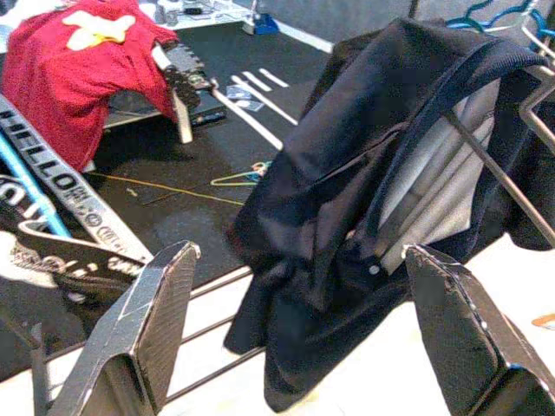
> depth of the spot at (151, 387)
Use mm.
74 mm
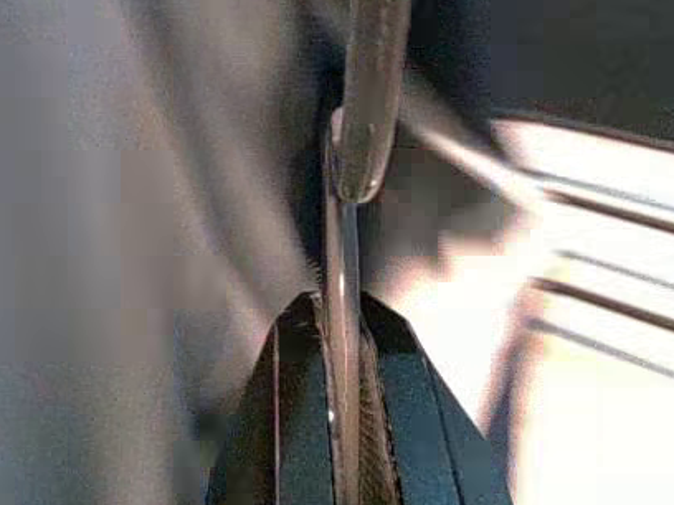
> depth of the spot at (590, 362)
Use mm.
812 mm
